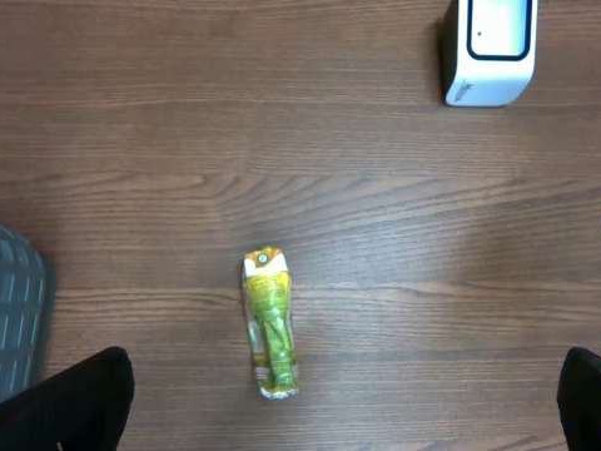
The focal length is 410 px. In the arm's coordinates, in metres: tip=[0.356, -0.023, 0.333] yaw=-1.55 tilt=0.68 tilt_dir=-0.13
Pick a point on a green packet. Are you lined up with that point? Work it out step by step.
Green packet: at (266, 274)
Spot straight below the gripper: (298, 327)
Gap right in the picture ≈ -0.033 m
Gap up in the picture ≈ 0.049 m
Picture right, in the arm's axes = (cos(yaw), sin(yaw)) = (cos(-1.55), sin(-1.55)) = (0.021, -1.000)
Picture up, in the arm's axes = (-sin(yaw), cos(yaw)) = (1.000, 0.021)
Move = gap right × picture right + gap up × picture up = -0.033 × (0.021, -1.000) + 0.049 × (1.000, 0.021) = (0.048, 0.034) m
New position = tip + move = (0.356, -0.023) + (0.048, 0.034) = (0.404, 0.011) m
Distance to move = √(0.048² + 0.034²) = 0.059 m
Lined up (within 0.02 m)? 0.059 ≥ 0.02, so no
